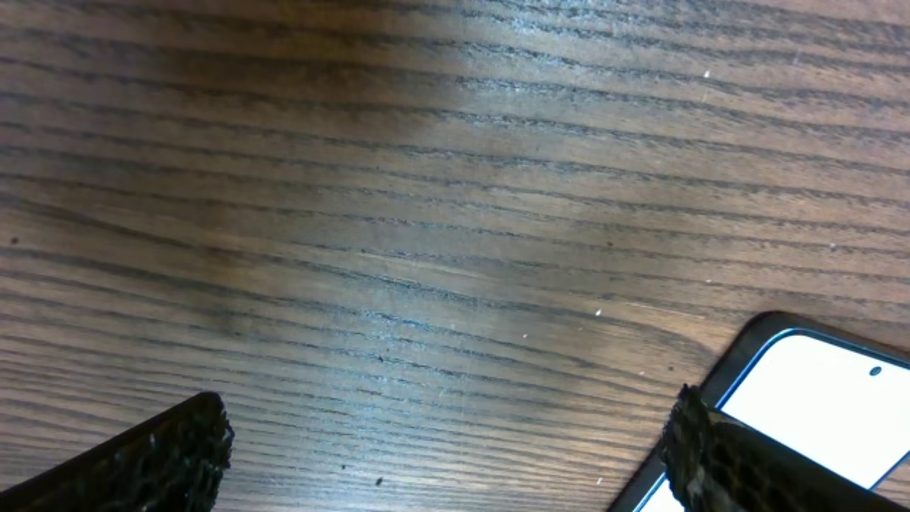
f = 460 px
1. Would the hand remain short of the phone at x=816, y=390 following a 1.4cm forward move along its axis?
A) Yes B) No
A
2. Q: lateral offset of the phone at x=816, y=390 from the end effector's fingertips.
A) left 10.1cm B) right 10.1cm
B
